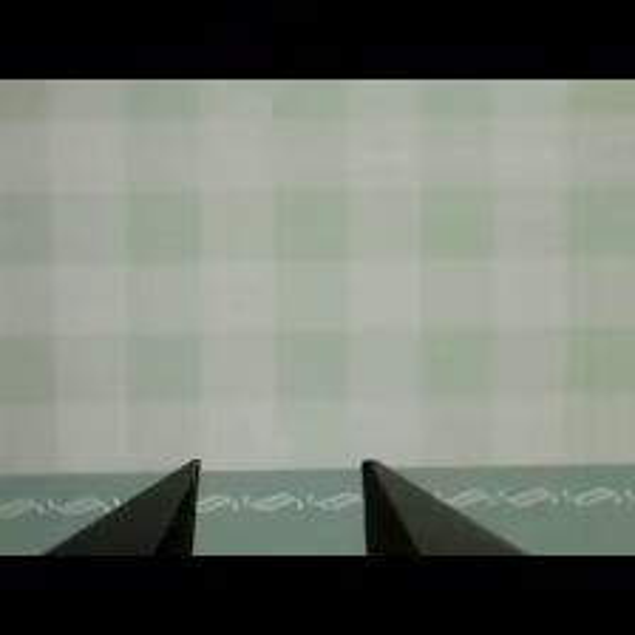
At what distance from the camera does pixel (216, 443) appear? -> approximately 0.370 m
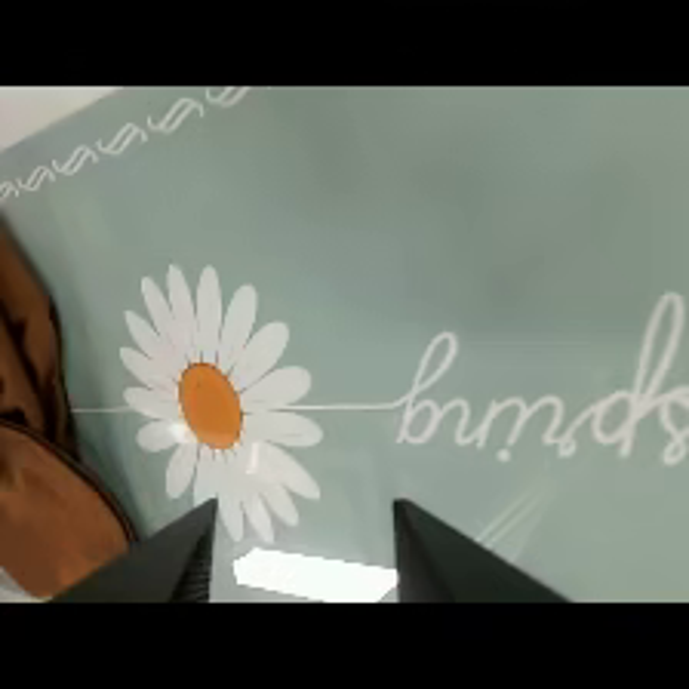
At what distance from the camera does pixel (404, 465) appear? -> approximately 0.255 m
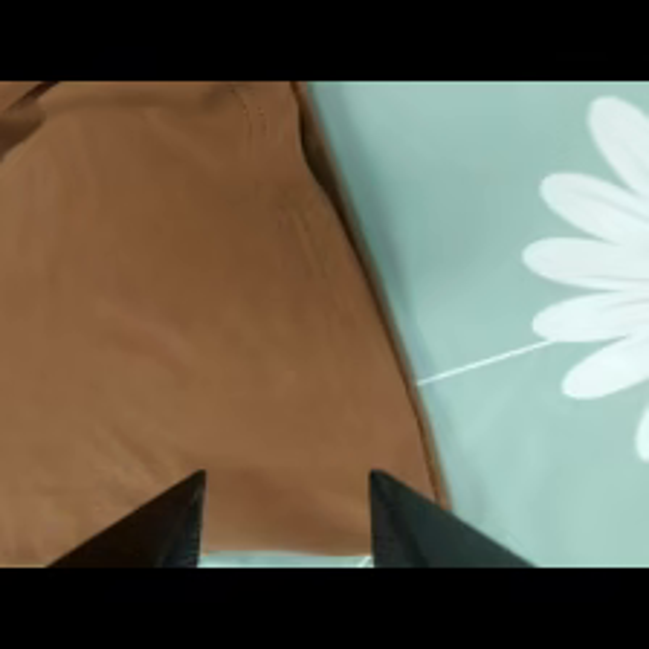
At what distance from the camera does pixel (192, 352) appear? -> approximately 0.300 m
